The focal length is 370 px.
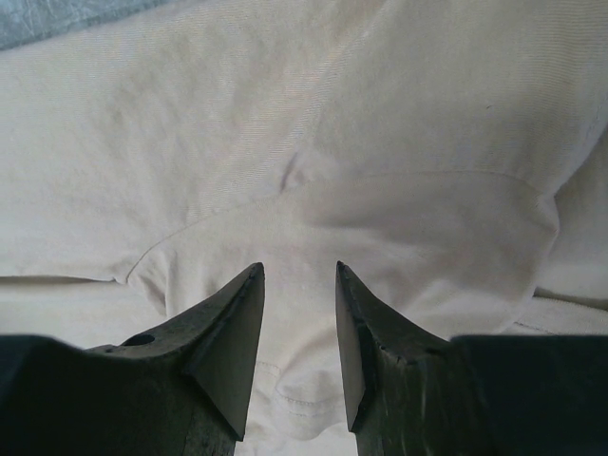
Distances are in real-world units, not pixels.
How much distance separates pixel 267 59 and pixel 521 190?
0.360 feet

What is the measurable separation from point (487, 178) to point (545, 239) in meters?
0.036

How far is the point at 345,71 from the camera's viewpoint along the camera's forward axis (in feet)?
0.455

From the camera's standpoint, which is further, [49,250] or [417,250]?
[49,250]

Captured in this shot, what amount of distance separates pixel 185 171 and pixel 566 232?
0.166m

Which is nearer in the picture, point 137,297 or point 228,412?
point 228,412

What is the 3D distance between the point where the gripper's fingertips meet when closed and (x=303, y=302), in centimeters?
5.5

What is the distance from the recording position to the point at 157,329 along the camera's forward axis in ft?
0.279

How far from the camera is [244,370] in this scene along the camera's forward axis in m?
0.113

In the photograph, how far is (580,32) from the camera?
0.115 m

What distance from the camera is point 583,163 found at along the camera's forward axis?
0.132 meters

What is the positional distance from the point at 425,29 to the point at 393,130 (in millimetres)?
36

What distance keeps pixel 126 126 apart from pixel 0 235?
142 mm

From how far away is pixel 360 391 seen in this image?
0.077 meters

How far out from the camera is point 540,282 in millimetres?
158

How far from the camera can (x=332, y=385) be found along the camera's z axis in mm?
225

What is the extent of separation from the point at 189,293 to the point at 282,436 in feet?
0.428

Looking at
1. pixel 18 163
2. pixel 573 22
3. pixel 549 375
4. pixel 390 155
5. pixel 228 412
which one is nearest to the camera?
pixel 549 375

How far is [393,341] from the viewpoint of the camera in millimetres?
75

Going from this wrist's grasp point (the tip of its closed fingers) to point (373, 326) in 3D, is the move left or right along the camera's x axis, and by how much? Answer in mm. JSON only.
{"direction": "right", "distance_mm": 19}

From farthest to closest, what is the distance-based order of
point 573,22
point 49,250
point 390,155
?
point 49,250 > point 390,155 > point 573,22

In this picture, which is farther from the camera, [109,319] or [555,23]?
[109,319]

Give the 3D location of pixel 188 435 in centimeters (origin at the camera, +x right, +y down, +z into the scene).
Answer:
(-2.3, 4.0, 7.0)

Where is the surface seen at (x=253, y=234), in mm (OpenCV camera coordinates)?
(-29, 4, 186)

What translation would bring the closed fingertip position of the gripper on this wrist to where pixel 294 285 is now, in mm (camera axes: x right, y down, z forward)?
(-4, 13, 46)

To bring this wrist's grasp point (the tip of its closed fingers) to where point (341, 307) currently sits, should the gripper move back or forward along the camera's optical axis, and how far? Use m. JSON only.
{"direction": "back", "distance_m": 0.024}

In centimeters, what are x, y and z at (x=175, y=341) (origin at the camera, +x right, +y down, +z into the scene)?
(-2.7, 2.3, 7.4)
